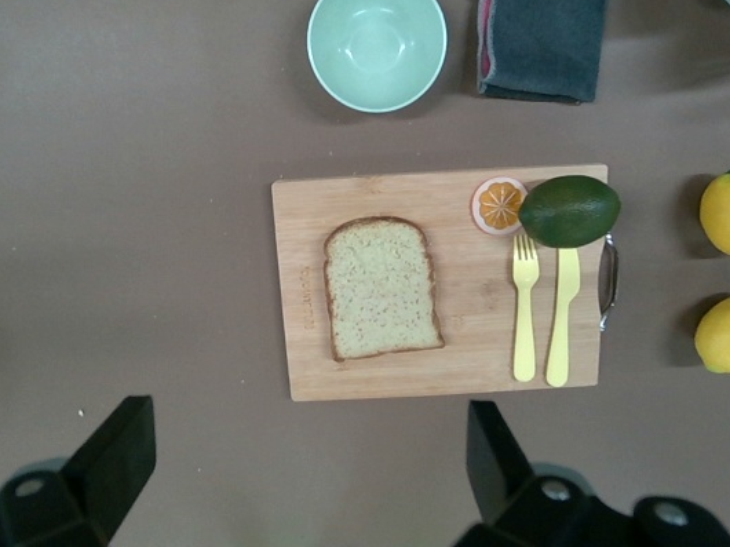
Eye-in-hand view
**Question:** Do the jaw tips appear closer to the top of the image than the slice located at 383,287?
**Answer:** No.

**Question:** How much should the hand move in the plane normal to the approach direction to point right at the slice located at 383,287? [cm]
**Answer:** Right 4.8cm, then down 5.4cm.

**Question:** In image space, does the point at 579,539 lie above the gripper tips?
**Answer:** No.

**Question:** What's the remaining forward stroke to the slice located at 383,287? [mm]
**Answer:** 375mm.

